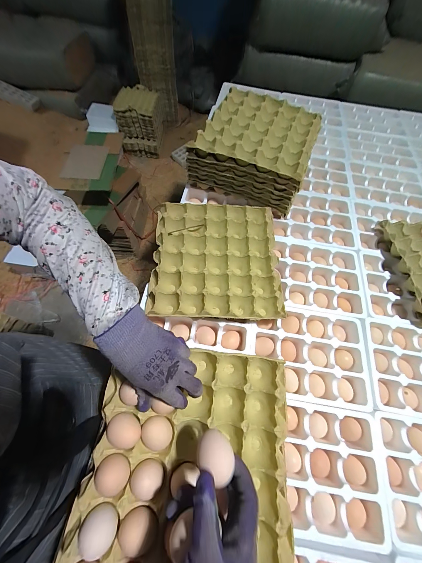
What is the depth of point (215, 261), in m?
0.48
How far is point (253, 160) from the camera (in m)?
0.53
